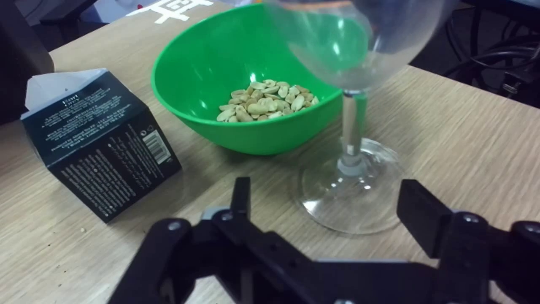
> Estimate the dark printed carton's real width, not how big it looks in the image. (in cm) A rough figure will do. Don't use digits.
Seven centimetres.
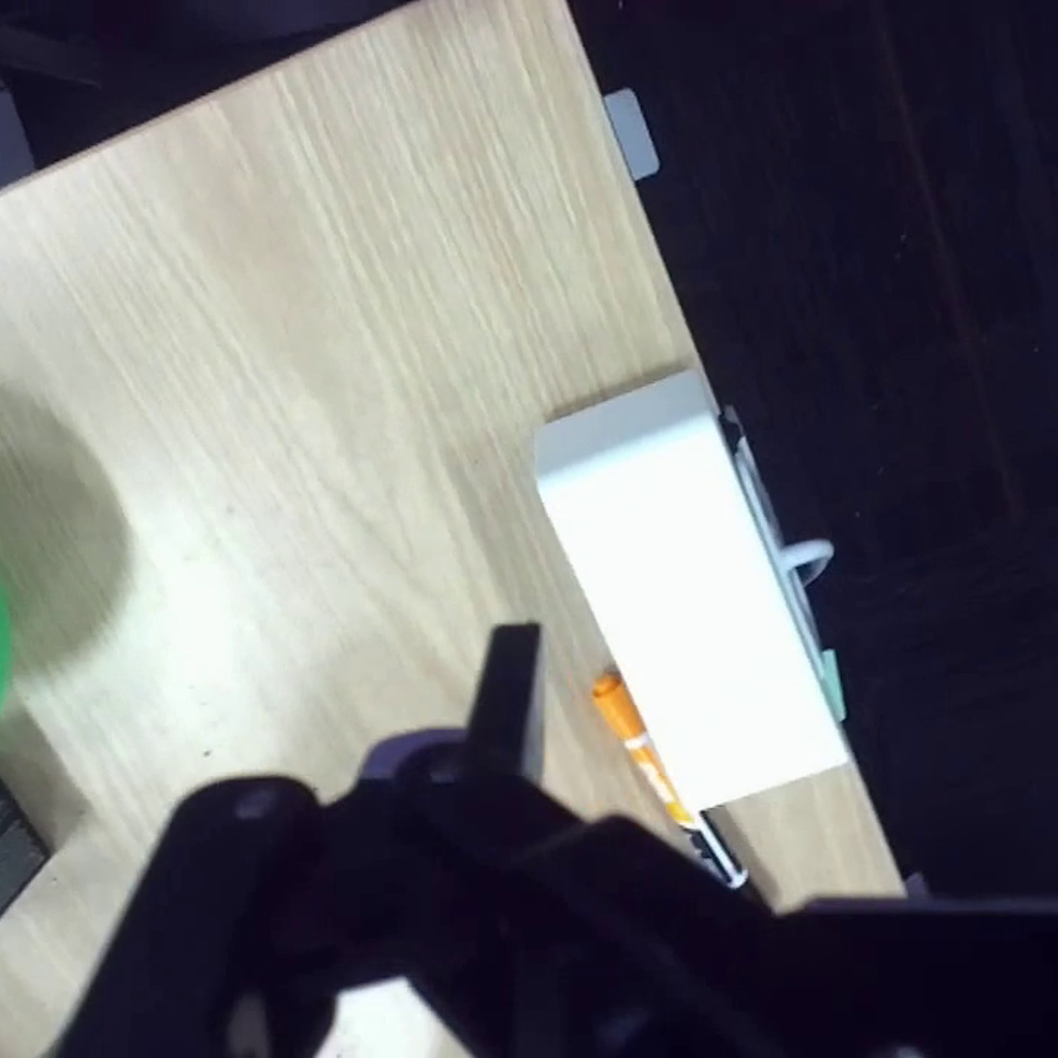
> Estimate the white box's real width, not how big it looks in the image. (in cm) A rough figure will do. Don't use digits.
Eight centimetres.
